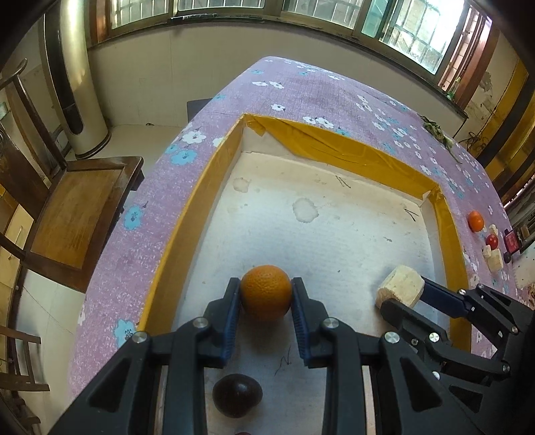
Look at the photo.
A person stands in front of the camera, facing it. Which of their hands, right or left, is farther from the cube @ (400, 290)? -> right
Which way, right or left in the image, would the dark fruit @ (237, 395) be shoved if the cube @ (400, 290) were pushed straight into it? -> left
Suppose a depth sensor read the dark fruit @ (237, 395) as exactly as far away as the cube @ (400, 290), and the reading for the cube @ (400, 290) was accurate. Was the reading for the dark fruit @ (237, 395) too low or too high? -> too high
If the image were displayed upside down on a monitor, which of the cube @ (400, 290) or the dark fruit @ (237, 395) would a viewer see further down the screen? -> the cube
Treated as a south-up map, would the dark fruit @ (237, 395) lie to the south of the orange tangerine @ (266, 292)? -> no
